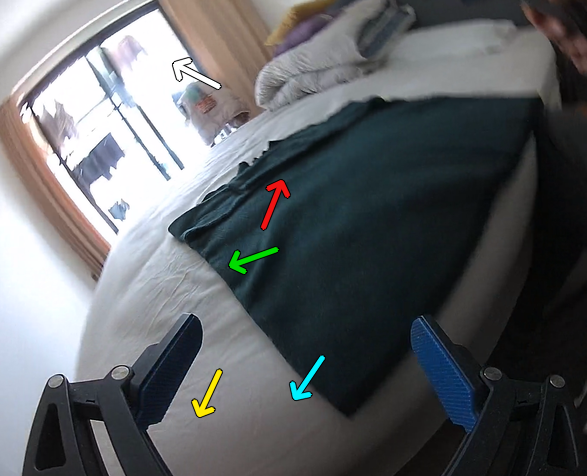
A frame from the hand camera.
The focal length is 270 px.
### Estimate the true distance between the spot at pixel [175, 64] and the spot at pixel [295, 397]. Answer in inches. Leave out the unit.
128.4

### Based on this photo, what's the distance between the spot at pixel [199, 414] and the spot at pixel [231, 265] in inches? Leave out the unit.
6.6

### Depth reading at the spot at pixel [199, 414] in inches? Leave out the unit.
6.8

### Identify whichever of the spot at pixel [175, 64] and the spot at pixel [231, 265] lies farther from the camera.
spot at pixel [175, 64]

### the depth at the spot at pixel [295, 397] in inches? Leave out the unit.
5.9

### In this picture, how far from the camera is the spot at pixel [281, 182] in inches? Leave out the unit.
16.8

